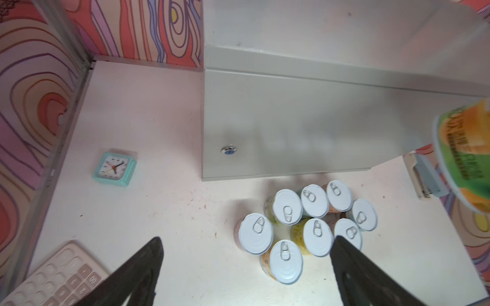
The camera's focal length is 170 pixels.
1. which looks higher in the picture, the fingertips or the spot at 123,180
The spot at 123,180.
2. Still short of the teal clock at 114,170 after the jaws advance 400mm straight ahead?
No.
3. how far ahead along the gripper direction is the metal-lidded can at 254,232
Around 186mm.
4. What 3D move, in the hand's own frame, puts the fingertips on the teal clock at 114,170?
Left: 283mm, down: 116mm, forward: 256mm.
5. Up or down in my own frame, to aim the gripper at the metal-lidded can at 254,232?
Down.
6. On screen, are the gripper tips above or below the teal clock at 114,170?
Below.
